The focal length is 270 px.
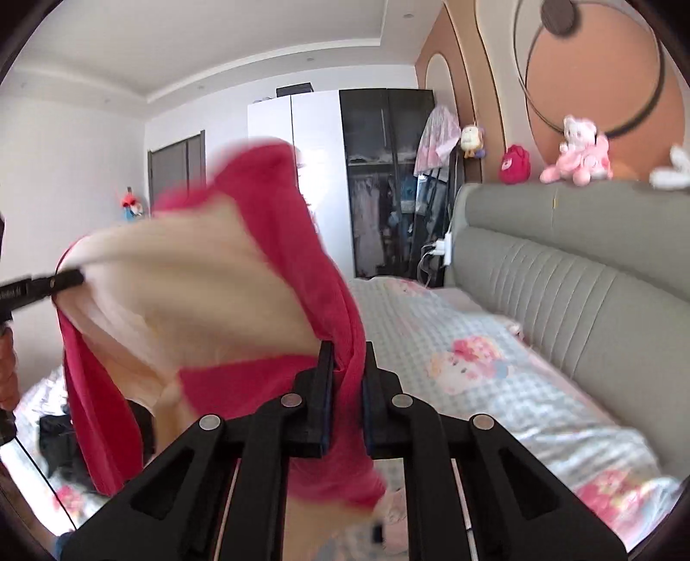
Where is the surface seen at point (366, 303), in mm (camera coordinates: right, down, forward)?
(101, 91, 1137)

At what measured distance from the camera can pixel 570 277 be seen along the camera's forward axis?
0.542 meters

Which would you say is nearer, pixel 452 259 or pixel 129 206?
pixel 452 259

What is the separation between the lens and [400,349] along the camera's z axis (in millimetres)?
797

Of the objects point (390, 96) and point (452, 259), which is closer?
point (452, 259)

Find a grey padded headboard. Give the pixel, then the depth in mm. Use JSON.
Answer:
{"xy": [561, 268], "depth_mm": 585}

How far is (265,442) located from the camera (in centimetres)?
5.9

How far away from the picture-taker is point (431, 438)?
61 millimetres

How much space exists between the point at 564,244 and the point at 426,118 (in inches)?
77.38

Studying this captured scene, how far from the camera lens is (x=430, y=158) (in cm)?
172.8

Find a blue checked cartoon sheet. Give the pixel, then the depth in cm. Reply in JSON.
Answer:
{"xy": [475, 345], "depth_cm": 68.4}

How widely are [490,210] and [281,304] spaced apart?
3.916 feet

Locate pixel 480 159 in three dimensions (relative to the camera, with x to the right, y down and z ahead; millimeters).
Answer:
(858, -764, 1378)

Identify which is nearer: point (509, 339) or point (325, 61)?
point (509, 339)

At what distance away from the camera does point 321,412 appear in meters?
0.076

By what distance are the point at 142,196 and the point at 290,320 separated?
12.063 ft

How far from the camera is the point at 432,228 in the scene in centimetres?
219.6

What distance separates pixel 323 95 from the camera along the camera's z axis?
6.181 ft

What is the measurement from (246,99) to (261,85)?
226 millimetres
